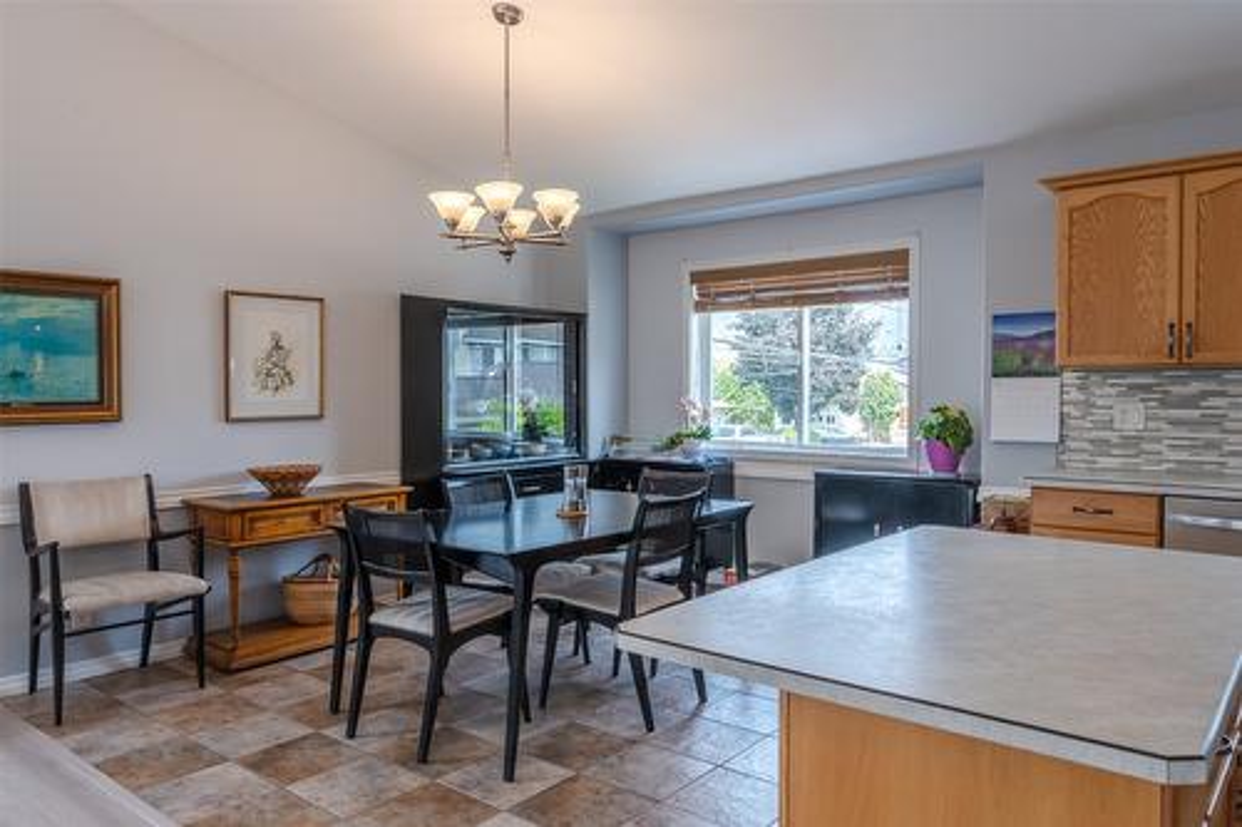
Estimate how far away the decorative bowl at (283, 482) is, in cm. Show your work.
Opposite edges: (249, 475), (321, 469)
Real size ~ 35.1 cm
Size in the image = sqrt((321 - 249)**2 + (475 - 469)**2) = 72 px
Focal length ~ 880 px
Depth = focal length * real size / size in the image = 880 * 35.1 / 72 = 429.0 cm
